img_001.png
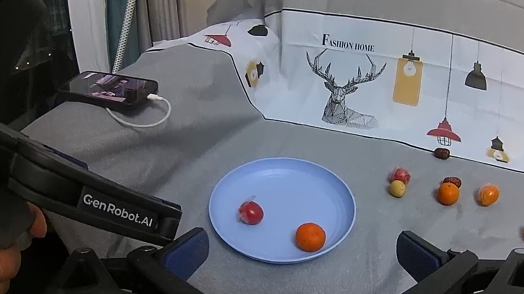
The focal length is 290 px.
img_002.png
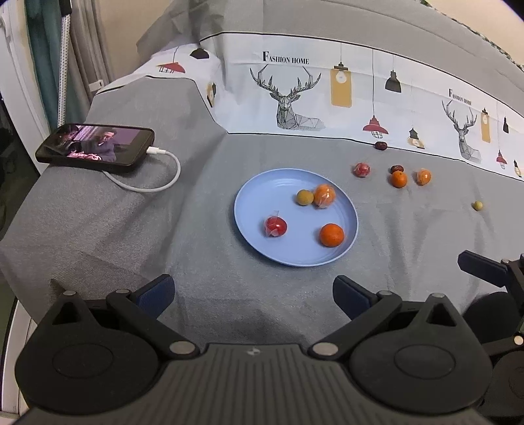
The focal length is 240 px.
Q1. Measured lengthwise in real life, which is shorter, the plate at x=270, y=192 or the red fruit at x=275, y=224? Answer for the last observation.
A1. red fruit

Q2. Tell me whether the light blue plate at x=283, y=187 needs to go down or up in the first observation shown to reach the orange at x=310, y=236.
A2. down

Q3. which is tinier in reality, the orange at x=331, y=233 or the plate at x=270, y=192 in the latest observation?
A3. orange

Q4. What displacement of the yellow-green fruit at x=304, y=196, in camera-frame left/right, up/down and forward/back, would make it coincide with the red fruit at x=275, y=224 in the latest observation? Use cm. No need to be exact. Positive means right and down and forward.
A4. -5, 5, -5

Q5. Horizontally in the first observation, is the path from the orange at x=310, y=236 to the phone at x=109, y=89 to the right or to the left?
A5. left

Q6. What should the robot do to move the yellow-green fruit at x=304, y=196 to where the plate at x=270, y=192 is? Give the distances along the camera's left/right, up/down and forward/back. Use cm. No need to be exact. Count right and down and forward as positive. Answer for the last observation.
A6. -6, -1, 2

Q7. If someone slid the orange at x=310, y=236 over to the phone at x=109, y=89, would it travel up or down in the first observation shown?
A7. up

